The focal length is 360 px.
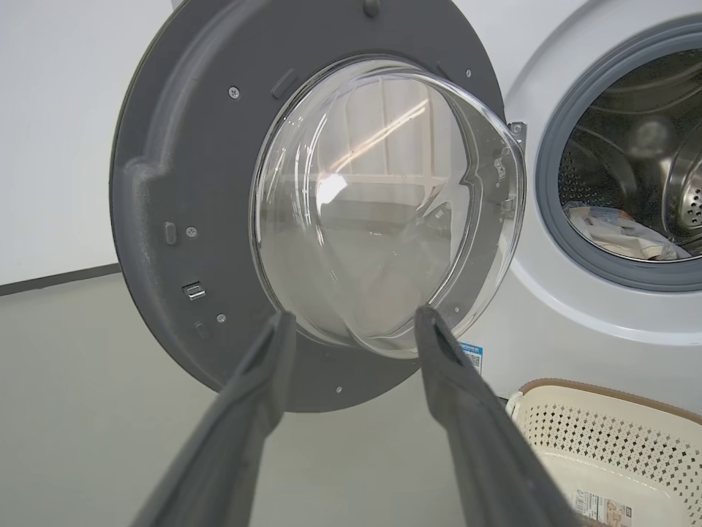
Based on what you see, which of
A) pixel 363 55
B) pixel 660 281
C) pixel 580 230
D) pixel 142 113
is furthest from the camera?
pixel 580 230

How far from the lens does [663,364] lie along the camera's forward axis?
1.571ft

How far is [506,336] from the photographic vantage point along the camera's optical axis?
23.83 inches

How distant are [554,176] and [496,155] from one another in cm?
17.5

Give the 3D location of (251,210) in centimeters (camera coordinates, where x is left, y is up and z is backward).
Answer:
(7.4, 3.9, -26.7)

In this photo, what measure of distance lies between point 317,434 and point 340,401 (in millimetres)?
333

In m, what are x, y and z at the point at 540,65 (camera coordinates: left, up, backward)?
(-0.234, 0.244, -0.415)

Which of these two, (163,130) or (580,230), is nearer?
(163,130)

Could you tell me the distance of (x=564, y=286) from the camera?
525 mm

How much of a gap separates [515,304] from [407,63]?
0.419 meters

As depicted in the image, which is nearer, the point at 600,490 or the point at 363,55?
the point at 363,55

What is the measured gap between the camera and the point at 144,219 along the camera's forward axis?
229 mm

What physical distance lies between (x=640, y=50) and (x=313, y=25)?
36.7 cm

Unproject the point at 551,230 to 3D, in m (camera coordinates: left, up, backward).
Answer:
(-0.292, 0.047, -0.501)

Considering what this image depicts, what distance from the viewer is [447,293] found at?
0.427m

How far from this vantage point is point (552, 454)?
57.1cm

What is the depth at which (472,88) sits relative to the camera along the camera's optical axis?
0.366m

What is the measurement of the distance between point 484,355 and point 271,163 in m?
0.550

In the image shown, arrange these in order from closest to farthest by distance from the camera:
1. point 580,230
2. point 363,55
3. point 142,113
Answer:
point 142,113, point 363,55, point 580,230

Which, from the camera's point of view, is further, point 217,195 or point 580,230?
point 580,230

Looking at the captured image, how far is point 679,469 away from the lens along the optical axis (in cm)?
47.0

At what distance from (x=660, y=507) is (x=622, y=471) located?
62 millimetres

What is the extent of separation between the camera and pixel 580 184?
72.6 cm
